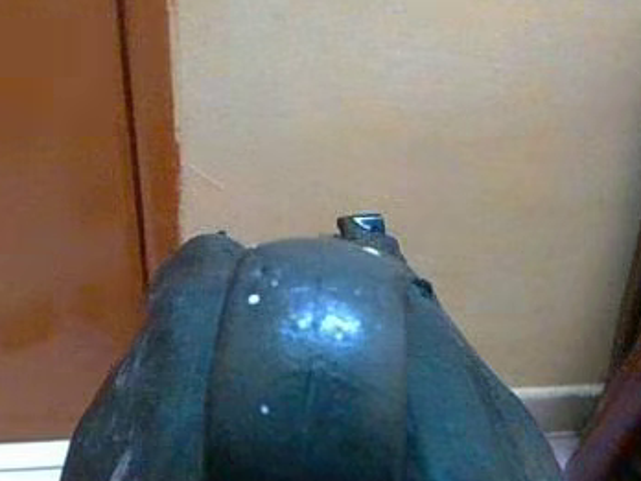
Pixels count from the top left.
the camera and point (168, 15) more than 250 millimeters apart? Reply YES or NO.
YES
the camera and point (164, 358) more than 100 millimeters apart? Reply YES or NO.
NO
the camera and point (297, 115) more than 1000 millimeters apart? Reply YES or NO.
NO
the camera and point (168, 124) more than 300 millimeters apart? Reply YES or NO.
YES
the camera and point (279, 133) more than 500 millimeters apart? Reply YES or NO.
YES
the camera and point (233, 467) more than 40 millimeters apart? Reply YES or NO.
YES
